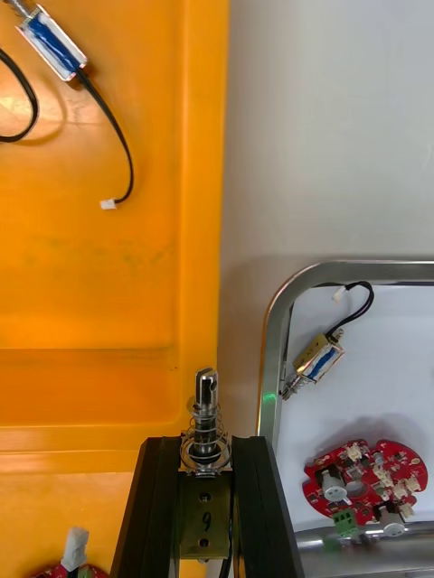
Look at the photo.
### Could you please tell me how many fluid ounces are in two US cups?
16 fluid ounces

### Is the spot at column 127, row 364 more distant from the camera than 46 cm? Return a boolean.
False

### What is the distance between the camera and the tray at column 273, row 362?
About 20.6 cm

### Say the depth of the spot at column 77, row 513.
About 26.5 cm

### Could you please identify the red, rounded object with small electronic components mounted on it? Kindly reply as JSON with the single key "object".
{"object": "circuit board"}

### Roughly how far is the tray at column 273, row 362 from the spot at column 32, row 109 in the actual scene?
About 18.9 cm

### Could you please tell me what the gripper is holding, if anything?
A metal part with a spring and plunger

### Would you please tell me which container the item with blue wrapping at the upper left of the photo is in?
The orange bin

